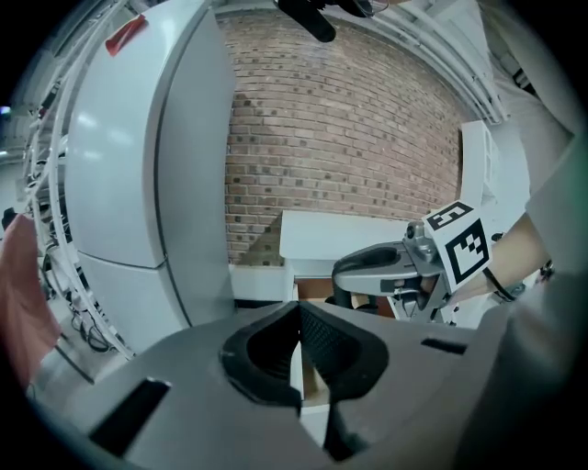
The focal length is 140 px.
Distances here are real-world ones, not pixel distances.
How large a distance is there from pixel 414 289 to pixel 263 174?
831mm

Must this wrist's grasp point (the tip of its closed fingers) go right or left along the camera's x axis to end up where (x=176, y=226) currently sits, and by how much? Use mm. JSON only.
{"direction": "left", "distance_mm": 351}

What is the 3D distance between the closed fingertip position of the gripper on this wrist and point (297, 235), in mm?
303

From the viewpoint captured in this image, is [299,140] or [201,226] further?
[299,140]

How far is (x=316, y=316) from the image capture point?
8.5 cm

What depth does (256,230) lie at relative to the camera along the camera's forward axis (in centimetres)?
86.5

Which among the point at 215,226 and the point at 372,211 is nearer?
the point at 215,226

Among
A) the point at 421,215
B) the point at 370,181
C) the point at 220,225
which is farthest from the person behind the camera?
the point at 421,215

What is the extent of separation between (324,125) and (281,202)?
551mm

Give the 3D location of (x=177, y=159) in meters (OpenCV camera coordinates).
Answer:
(-0.329, -0.212, 0.287)

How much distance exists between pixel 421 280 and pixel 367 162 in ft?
3.040

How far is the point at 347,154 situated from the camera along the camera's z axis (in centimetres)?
77.8

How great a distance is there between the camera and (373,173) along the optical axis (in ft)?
2.730

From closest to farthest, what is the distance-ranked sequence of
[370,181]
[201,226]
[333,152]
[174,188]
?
[174,188] → [201,226] → [333,152] → [370,181]

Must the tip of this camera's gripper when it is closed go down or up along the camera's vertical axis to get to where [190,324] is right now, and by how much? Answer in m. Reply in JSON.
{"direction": "down", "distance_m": 0.247}

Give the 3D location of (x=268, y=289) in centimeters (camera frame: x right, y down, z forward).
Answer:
(-20.4, 40.0, 97.3)

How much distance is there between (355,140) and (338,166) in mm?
215

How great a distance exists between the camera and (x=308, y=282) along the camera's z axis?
37.6 centimetres

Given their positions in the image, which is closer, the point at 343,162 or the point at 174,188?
the point at 174,188

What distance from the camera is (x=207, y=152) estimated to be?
0.448 meters

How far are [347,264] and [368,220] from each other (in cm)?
72.0

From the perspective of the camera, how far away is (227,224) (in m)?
0.828

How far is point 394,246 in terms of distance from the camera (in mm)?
188

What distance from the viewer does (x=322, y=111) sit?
675mm

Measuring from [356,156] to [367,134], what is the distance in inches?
7.19

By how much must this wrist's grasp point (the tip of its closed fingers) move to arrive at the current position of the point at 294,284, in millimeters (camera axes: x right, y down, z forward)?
(-14, 82, 262)

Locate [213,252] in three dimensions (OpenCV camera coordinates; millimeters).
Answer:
(-399, 85, 609)
